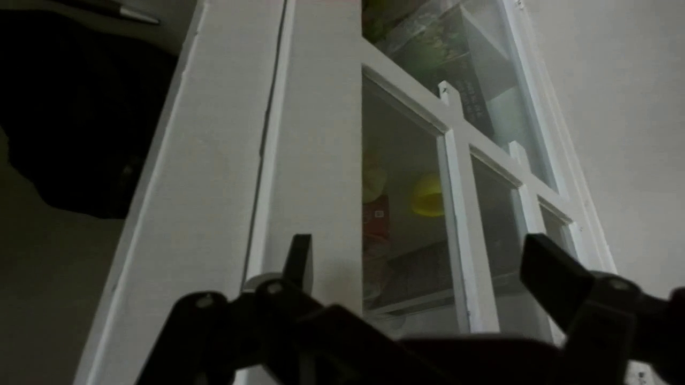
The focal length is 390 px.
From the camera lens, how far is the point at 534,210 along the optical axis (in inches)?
15.66

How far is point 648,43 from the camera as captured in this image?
582 millimetres

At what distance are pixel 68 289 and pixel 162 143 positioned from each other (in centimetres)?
42.7

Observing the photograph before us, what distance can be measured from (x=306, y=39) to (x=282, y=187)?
104 millimetres

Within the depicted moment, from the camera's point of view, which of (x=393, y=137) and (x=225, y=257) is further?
(x=393, y=137)

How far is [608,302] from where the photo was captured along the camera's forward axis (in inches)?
4.15

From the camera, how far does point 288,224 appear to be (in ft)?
0.577

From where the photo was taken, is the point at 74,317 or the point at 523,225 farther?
the point at 74,317

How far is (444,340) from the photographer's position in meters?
0.096

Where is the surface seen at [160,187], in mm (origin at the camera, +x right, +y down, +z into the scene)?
(-71, -3, 151)

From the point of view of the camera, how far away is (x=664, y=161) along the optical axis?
53.0cm

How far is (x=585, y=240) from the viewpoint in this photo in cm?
48.8

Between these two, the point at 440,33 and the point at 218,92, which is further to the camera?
the point at 440,33

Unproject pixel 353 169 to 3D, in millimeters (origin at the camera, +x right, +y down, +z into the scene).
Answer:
(4, -14, 218)

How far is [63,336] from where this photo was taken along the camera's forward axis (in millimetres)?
457

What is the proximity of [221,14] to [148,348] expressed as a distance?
0.543 ft

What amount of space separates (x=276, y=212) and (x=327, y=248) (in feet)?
0.101

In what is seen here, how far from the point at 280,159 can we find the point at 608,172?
22.36 inches

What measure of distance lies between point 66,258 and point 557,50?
2.668 feet

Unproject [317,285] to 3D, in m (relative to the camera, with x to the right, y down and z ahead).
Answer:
(-0.012, 0.040, 0.174)

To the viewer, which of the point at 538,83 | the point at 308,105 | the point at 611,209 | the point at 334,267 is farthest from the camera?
the point at 538,83

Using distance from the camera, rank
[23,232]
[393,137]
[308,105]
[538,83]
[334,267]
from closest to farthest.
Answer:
[334,267] < [308,105] < [393,137] < [23,232] < [538,83]

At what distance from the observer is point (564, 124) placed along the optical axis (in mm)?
633
